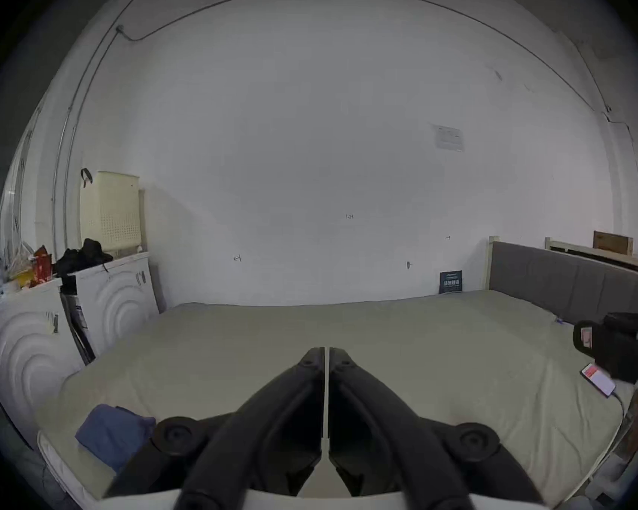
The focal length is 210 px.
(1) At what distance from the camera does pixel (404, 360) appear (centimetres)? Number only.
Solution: 57.4
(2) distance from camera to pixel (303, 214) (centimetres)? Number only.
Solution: 111.8
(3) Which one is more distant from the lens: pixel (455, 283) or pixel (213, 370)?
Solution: pixel (455, 283)
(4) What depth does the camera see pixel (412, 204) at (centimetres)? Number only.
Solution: 110.3
